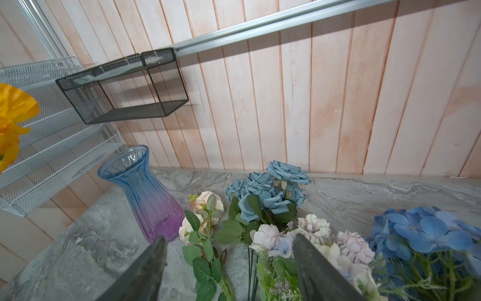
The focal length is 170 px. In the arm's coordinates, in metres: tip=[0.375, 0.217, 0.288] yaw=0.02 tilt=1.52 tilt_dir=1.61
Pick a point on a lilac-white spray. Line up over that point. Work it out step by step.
Lilac-white spray: pixel (286, 234)
Going straight down, the gripper lands: below the picture
Gap right in the picture: about 0.053 m
Gap up in the picture: about 0.097 m
Picture right, in the arm's axes = (cos(yaw), sin(yaw)) = (cos(0.02), sin(0.02)) = (1.000, 0.020)
Picture up, in the arm's axes = (-sin(yaw), cos(yaw)) = (-0.020, 1.000)
Move = gap right * picture right + gap up * picture up = 0.053 * (1.000, 0.020) + 0.097 * (-0.020, 1.000) = (0.051, 0.098) m
Goal = tip + move = (0.375, 0.217) + (0.051, 0.098) = (0.426, 0.315) m
Distance to move = sqrt(0.051^2 + 0.098^2) = 0.110 m
Lined up already (within 0.02 m)? 0.110 >= 0.02, so no
